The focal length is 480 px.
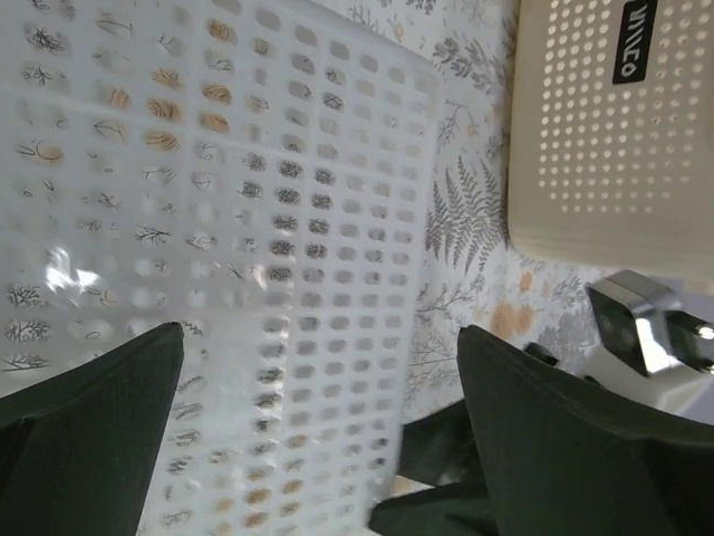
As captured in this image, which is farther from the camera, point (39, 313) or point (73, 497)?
point (39, 313)

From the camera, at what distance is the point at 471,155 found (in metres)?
0.41

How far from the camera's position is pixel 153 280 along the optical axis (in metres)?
0.24

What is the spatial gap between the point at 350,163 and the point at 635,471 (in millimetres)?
278

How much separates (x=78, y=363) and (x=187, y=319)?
57 mm

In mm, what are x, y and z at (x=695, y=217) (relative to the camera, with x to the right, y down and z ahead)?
(226, -34, 333)

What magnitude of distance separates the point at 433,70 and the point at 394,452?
10.79 inches

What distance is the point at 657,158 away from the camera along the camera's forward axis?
347mm

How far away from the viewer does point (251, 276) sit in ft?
0.92

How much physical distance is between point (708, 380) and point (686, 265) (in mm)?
147

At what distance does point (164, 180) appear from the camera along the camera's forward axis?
0.24 metres

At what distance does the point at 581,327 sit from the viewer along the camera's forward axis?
0.60 metres

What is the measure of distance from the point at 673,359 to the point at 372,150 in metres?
0.21

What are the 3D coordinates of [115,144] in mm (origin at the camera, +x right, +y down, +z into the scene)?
(-116, -59, 222)

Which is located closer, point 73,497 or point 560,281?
point 73,497

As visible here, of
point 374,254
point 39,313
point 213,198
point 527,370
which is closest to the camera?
point 527,370

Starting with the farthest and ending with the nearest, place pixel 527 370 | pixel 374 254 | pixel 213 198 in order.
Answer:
pixel 374 254 > pixel 213 198 > pixel 527 370

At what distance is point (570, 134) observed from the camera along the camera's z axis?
39.2 centimetres

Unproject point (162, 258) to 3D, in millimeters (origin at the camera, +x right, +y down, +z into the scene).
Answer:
(-101, -5, 243)

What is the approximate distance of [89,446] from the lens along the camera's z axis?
8.9cm

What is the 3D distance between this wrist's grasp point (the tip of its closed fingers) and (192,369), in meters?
0.14

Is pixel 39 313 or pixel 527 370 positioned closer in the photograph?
pixel 527 370

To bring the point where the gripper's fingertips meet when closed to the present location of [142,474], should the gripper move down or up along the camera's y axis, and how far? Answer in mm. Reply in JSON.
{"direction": "down", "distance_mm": 31}

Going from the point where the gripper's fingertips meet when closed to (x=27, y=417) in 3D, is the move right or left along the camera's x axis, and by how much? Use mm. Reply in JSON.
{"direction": "left", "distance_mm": 43}

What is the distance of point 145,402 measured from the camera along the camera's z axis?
11.6 cm

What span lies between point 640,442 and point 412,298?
1.027ft

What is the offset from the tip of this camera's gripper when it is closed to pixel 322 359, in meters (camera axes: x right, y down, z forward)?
(-0.012, 0.041, 0.175)
